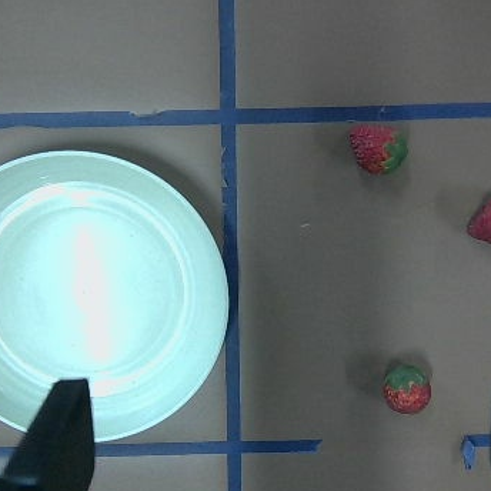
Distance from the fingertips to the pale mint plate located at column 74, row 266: 313 mm.
